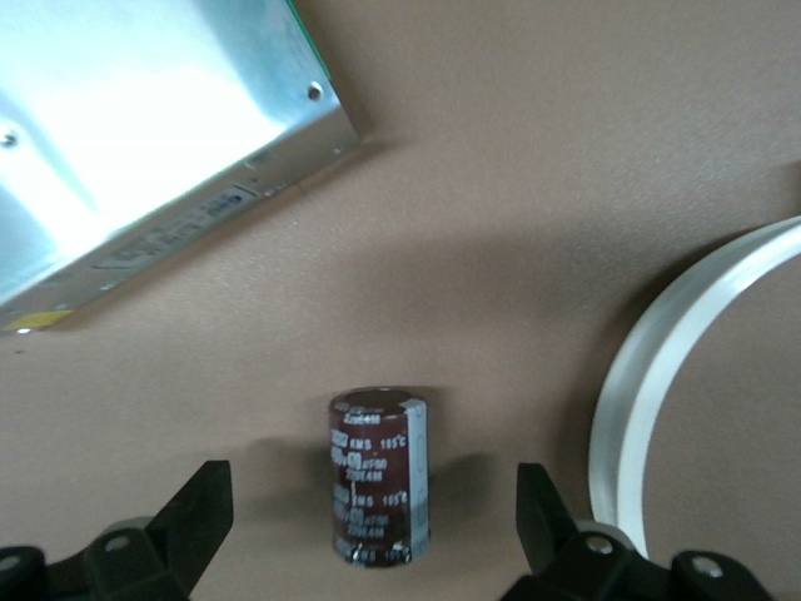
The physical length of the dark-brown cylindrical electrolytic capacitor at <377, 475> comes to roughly 0.05 m.
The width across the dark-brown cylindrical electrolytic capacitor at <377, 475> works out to 0.03 m.
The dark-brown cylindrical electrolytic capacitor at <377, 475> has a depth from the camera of 0.14 m.
